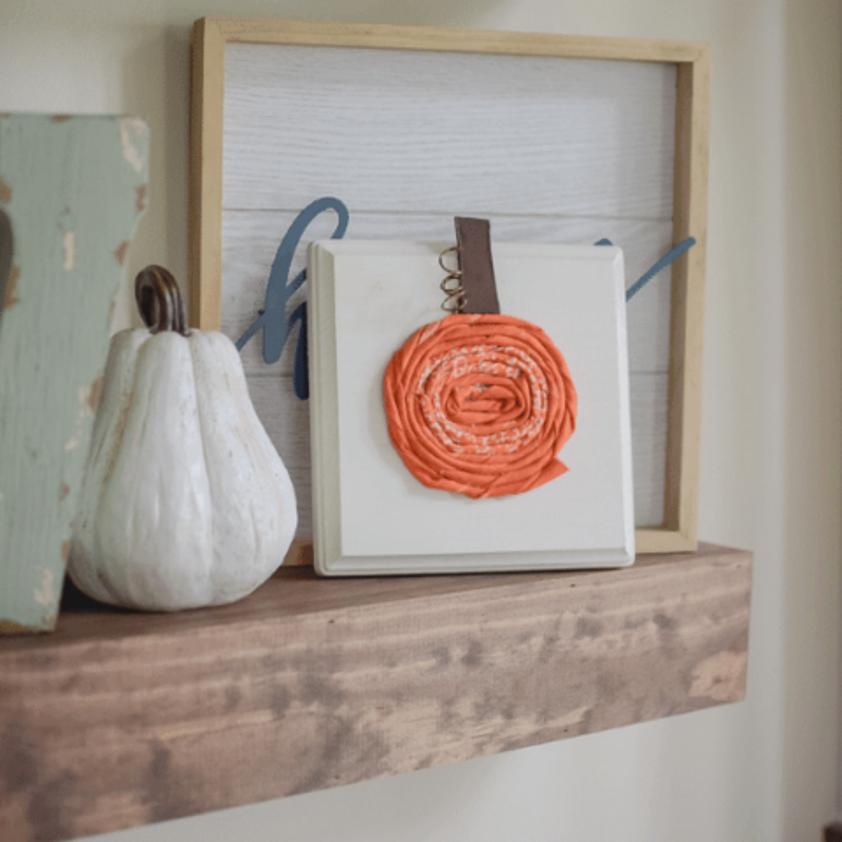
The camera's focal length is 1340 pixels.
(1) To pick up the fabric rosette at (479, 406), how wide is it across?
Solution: The estimated width of the fabric rosette at (479, 406) is 110 mm.
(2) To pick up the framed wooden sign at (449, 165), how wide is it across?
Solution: The estimated width of the framed wooden sign at (449, 165) is 341 mm.
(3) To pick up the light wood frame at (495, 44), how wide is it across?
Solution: The estimated width of the light wood frame at (495, 44) is 307 mm.
